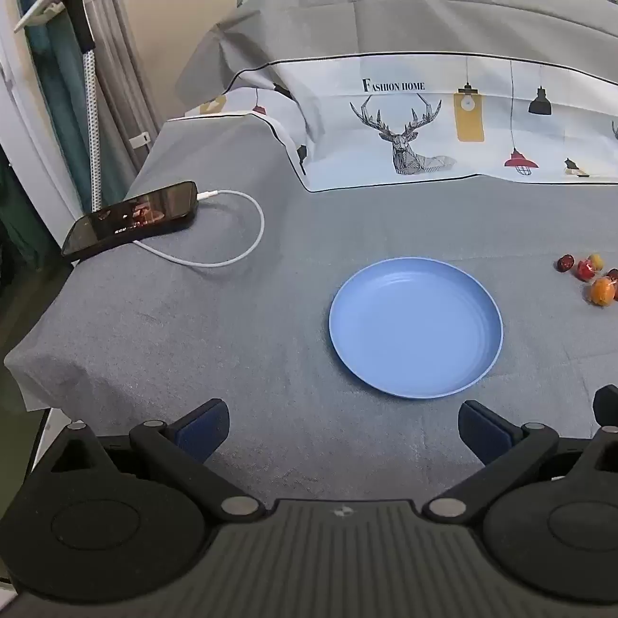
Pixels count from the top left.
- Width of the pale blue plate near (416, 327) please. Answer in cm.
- Approx. 20.1 centimeters
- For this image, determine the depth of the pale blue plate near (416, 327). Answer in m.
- Approx. 0.410 meters
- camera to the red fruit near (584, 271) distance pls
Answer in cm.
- Approx. 43.5 centimeters
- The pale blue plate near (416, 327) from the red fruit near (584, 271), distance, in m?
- Approx. 0.285 meters
